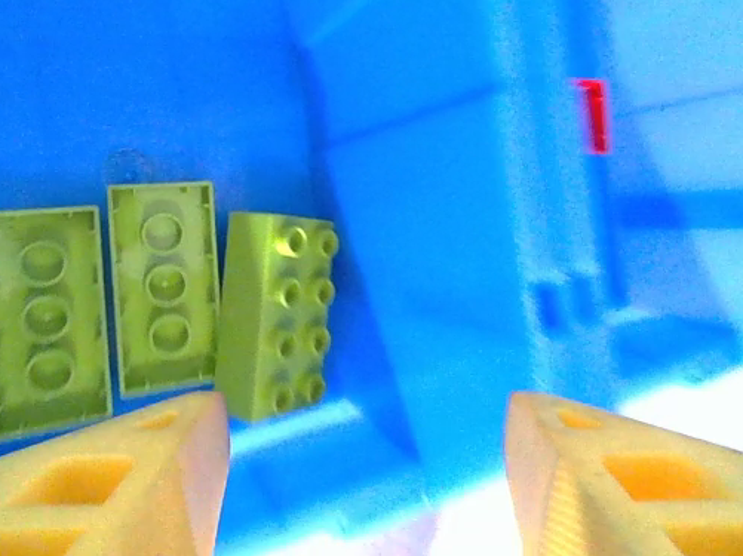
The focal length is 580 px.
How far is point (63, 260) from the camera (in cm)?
17.0
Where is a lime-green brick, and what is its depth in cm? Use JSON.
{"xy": [166, 283], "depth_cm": 18.2}
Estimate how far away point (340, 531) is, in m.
0.16
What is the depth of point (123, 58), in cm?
18.9
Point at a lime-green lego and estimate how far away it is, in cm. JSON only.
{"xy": [45, 343], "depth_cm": 16.9}
